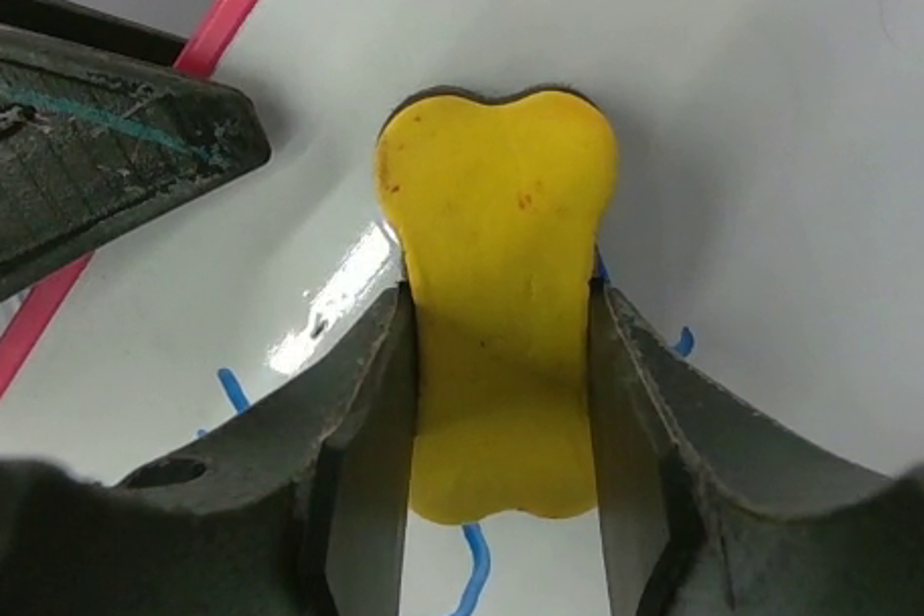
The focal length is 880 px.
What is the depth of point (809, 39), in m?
0.147
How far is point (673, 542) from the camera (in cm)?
7.1
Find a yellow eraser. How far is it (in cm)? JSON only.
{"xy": [491, 165], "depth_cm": 13.3}
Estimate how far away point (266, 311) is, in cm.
15.9
